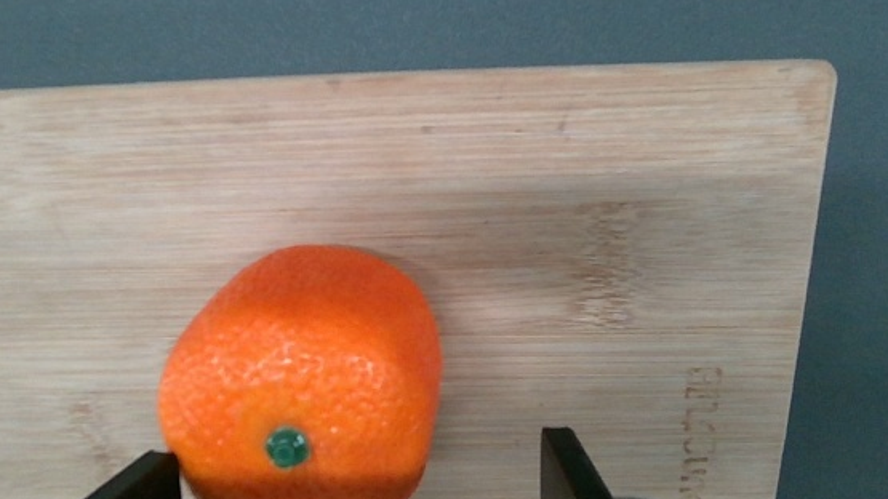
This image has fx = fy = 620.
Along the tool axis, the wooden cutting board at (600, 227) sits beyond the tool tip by 9 mm.
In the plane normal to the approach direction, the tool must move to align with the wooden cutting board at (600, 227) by 64 mm to the right and 64 mm up.
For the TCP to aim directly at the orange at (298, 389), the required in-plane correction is 11 mm to the left and 33 mm up.
